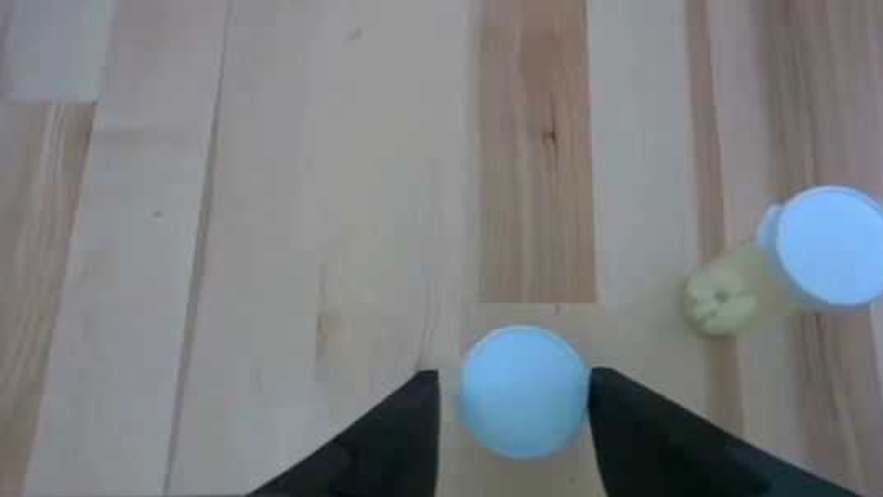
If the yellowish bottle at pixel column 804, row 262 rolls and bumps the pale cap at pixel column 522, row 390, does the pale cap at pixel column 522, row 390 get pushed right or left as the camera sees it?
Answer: left
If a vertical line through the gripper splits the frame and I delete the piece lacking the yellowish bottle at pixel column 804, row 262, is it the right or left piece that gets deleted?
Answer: left
